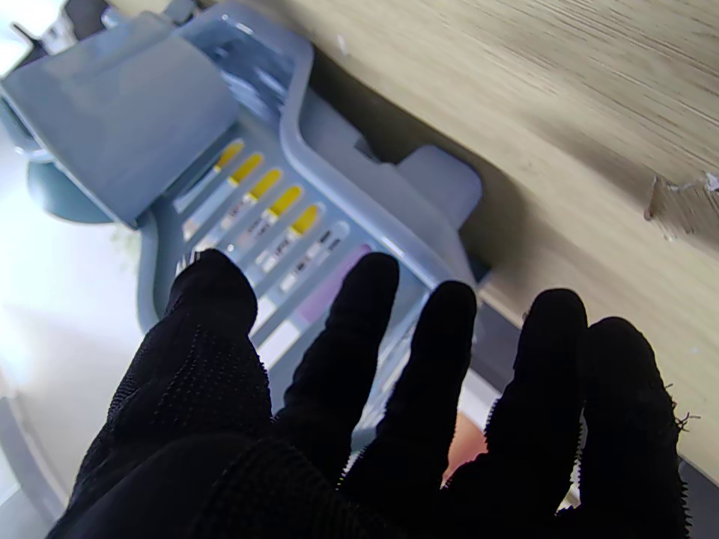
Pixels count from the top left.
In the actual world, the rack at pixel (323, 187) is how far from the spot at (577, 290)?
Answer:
about 7.2 in
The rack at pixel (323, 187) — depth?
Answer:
about 9.0 in
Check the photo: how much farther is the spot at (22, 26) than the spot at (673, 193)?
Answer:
about 37.8 in
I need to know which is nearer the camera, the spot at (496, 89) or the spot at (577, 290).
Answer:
the spot at (496, 89)
